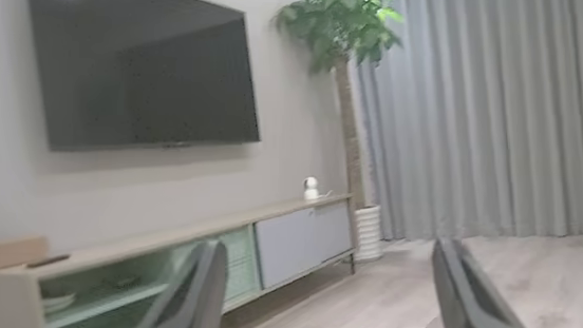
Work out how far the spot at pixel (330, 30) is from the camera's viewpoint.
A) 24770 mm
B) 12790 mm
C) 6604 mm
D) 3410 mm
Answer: D
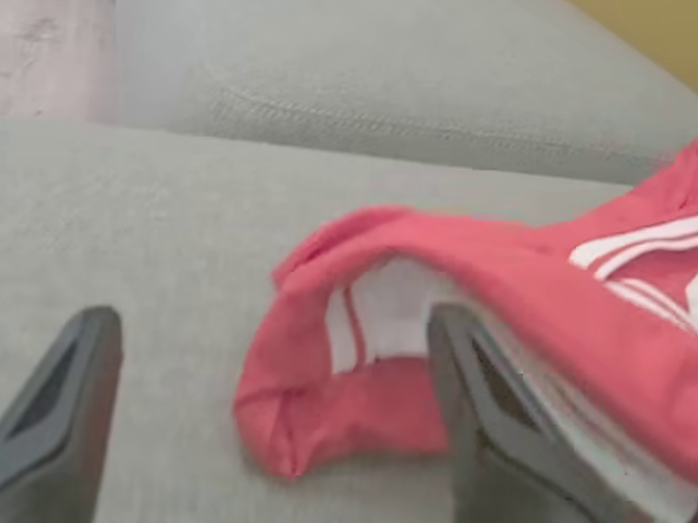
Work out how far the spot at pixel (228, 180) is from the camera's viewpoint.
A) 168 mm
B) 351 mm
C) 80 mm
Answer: B
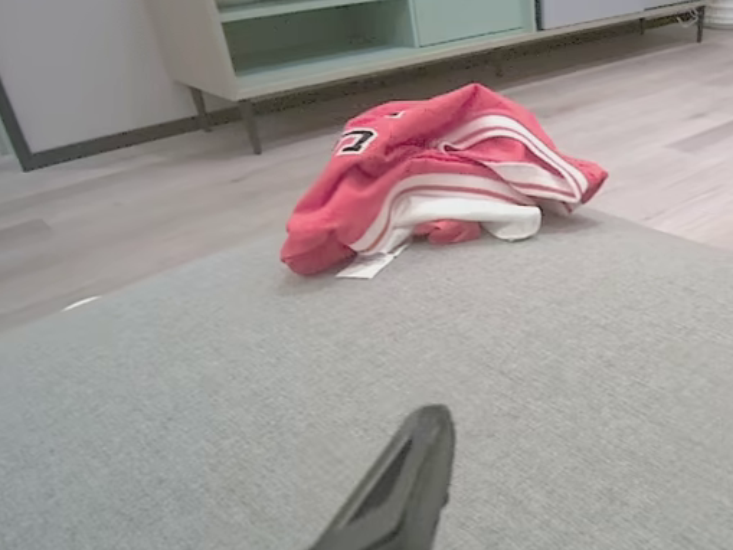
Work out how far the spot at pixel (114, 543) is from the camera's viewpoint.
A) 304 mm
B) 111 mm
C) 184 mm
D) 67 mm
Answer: A
